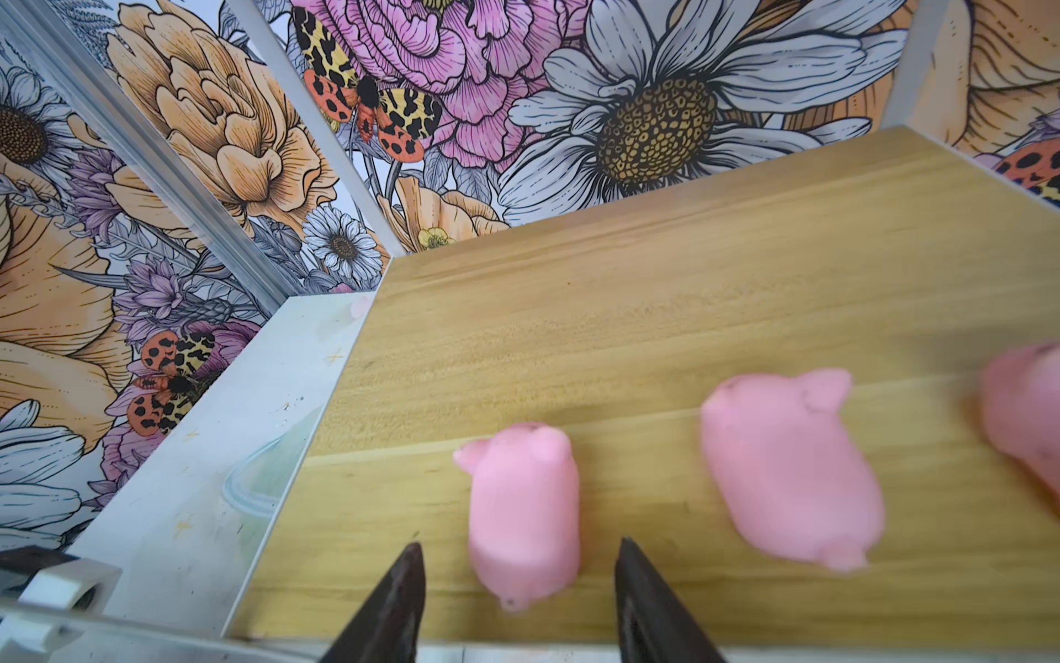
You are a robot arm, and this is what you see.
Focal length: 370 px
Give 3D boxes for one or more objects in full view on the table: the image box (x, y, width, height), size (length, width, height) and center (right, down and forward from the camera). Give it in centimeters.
1. pink pig toy: [701, 369, 184, 203], [3.8, 3.2, 2.7], [6.0, 3.3, 9.0] cm
2. pink pig toy: [454, 423, 126, 188], [3.6, 3.1, 2.8], [0.1, 4.7, 9.9] cm

